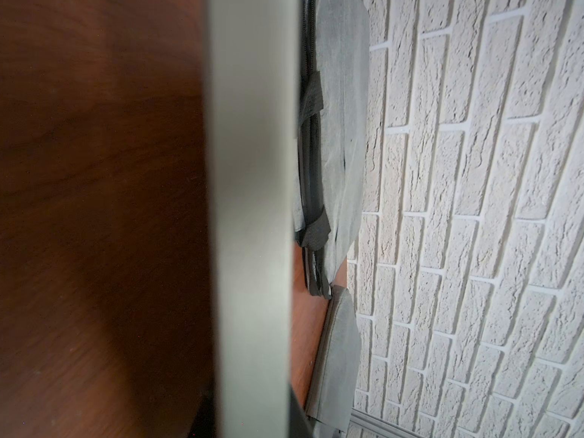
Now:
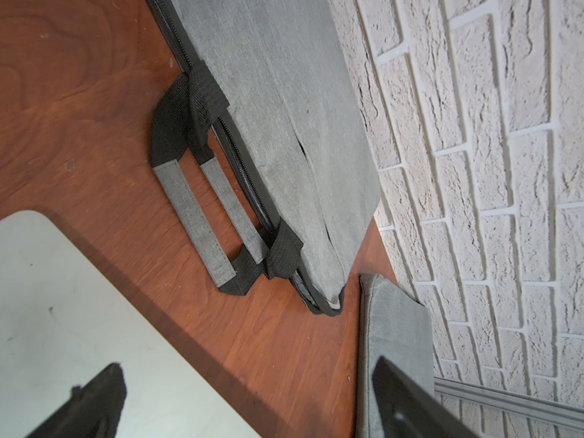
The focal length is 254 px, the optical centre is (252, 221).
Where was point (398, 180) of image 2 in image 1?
[372, 224]
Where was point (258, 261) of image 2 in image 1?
[297, 229]
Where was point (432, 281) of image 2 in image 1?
[371, 316]
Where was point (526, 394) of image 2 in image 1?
[411, 429]
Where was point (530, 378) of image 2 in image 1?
[418, 416]
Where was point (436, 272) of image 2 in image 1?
[376, 309]
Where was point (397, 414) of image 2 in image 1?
on the gripper
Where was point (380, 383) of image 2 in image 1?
on the gripper
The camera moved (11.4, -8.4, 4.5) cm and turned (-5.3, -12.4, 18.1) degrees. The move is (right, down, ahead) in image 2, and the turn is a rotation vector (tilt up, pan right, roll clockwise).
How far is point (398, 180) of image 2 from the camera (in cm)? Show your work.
Same point in image 1: (372, 224)
Lens distortion: small
With the camera's turn undone = (372, 224) rotated by (5.3, 12.4, -18.1) degrees = (439, 147)
Shift in x = 439 - 398 = 41 px
Pixels from centre = 439 - 252 = 187 px
Depth = (focal length · move right - pixels from centre · move ahead) / shift = (254 · 11.4 - 187 · 4.5) / 41 = (2895.6 - 841.5) / 41 = 2054.1 / 41 = 50.1 cm
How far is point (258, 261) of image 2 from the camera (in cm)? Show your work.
Same point in image 1: (297, 229)
Lens distortion: small
With the camera's turn undone = (297, 229) rotated by (5.3, 12.4, -18.1) degrees = (353, 181)
Shift in x = 353 - 258 = 95 px
Pixels from centre = 353 - 252 = 101 px
Depth = (focal length · move right - pixels from centre · move ahead) / shift = (254 · 11.4 - 101 · 4.5) / 95 = (2895.6 - 454.5) / 95 = 2441.1 / 95 = 25.7 cm
